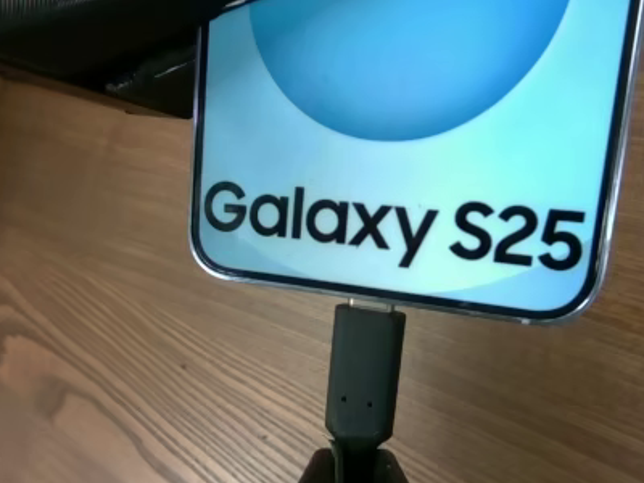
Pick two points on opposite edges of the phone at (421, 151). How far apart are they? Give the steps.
Real span ≈ 7.2 cm
Edges: (195, 141), (621, 160)
Span in pixels = sqrt((621 - 195)^2 + (160 - 141)^2) = 426 px
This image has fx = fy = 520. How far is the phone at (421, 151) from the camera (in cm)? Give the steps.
Distance from the camera = focal length * real span / span in pixels = 520 * 7.2 / 426 = 8.8 cm
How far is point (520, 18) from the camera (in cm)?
7.9
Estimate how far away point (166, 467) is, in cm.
43.4
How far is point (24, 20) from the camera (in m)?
0.081
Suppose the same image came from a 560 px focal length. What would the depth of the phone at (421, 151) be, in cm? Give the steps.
Distance from the camera = focal length * real span / span in pixels = 560 * 7.2 / 426 = 9.5 cm
